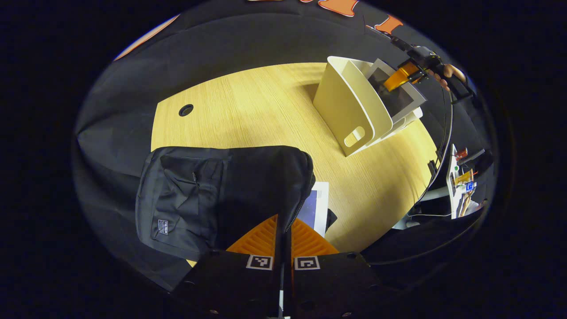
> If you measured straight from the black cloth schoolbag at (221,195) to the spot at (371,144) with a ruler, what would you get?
16.8 inches
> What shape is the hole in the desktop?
The hole in the desktop is round.
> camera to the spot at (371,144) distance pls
14.3 inches
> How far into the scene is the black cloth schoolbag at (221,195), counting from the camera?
10.2 inches
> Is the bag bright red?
No, it's black.
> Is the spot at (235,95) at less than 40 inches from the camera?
Yes
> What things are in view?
A wooden desk, a black bag, a cream file holder, orange gripper fingers, another gripper and dark curtains.
